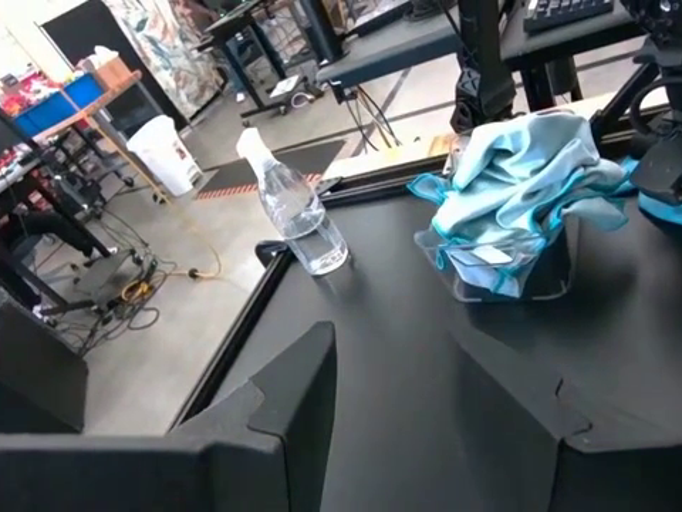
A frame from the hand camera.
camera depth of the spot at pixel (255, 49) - 512 centimetres.
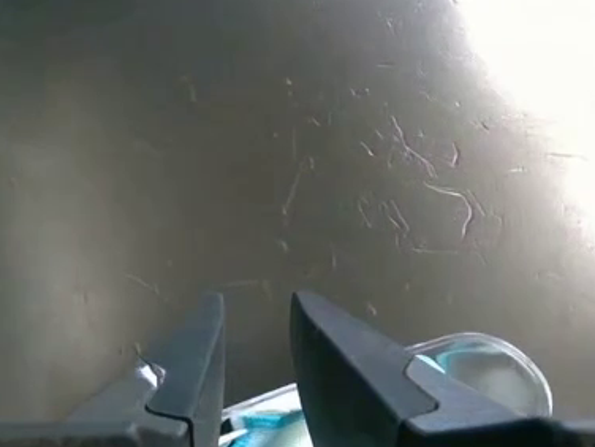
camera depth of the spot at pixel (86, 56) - 30 centimetres.
